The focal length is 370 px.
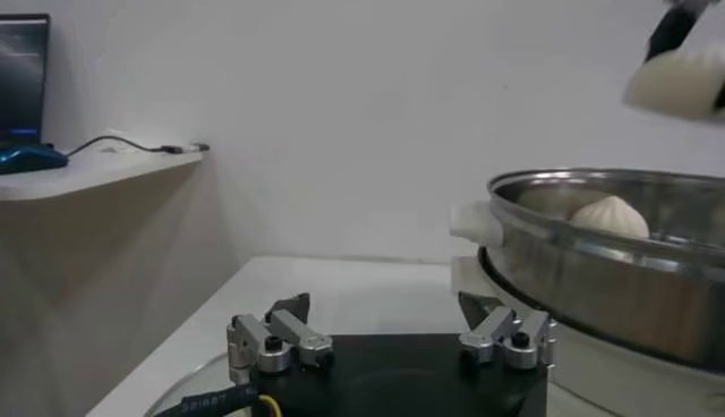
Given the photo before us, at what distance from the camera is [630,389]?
242 millimetres

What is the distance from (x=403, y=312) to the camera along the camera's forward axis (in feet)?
1.80

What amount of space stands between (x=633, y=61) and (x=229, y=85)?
673mm

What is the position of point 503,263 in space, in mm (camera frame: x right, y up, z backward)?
(117, -44, -316)

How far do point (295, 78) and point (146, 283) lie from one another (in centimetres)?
54.7

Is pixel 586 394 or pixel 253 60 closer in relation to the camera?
pixel 586 394

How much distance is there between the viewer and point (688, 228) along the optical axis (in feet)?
1.33

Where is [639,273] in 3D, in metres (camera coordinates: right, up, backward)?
(0.164, -0.037, -0.220)

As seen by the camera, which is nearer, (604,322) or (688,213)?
(604,322)

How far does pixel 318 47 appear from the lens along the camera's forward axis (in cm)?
63.3

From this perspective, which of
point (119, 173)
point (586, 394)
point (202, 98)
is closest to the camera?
point (586, 394)

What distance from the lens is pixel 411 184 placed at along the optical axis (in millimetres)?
677

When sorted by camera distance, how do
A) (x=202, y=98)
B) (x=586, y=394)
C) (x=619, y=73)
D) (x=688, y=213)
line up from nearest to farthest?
1. (x=586, y=394)
2. (x=688, y=213)
3. (x=619, y=73)
4. (x=202, y=98)

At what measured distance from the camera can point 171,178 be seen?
0.73m

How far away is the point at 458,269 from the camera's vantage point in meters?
0.38

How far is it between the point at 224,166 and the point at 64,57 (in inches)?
14.31

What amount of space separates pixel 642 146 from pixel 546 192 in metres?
0.31

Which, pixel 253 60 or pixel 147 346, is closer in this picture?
pixel 253 60

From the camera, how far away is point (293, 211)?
0.72 metres

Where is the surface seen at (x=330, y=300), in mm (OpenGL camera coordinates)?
(-55, -137, -576)

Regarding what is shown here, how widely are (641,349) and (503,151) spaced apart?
0.46 m

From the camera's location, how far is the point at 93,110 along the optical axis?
0.72m

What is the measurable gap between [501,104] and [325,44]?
0.31 m
